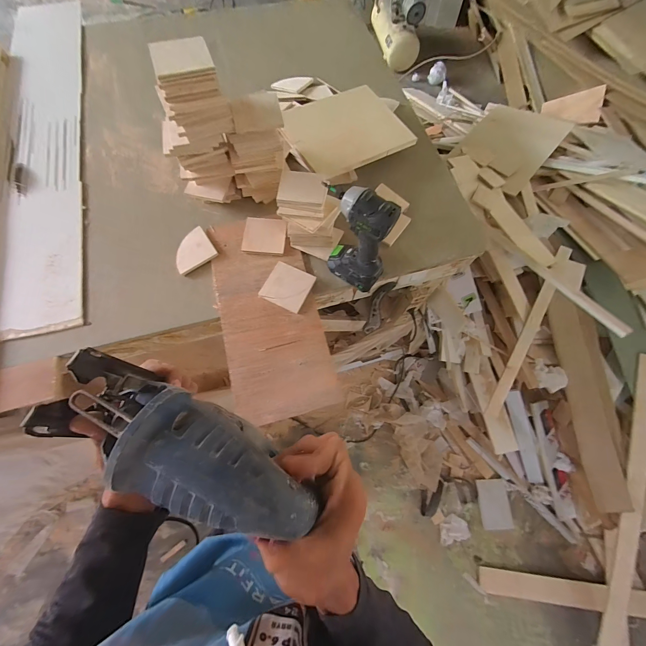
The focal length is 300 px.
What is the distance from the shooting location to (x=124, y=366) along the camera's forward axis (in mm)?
264

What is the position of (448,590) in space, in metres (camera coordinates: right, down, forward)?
(0.479, 1.023, 1.139)

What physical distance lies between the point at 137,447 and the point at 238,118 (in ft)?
2.121

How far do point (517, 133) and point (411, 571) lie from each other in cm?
182.2

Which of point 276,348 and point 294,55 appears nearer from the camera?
point 276,348

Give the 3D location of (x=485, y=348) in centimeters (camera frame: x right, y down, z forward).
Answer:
(63.3, 9.9, 116.0)

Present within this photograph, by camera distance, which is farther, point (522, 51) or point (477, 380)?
point (522, 51)

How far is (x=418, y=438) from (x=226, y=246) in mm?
1079

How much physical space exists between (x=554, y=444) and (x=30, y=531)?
206.5 cm

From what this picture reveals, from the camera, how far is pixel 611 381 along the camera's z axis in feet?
3.567

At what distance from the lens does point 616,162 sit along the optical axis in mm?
1210

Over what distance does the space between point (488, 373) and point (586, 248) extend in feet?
1.955

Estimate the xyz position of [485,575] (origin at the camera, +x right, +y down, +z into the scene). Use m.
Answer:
(0.610, 0.950, 1.121)

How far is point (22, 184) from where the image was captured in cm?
74.2

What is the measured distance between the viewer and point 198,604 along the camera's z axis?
10.66 inches

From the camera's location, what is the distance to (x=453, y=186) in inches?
31.65

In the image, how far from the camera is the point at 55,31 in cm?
91.9

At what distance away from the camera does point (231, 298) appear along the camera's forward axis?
67.2 centimetres

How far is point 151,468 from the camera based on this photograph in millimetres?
196

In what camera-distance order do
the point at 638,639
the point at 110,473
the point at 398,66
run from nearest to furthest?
1. the point at 110,473
2. the point at 638,639
3. the point at 398,66

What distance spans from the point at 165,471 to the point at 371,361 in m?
1.262

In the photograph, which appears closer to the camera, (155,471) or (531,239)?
(155,471)

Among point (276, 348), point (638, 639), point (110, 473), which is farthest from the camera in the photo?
point (638, 639)
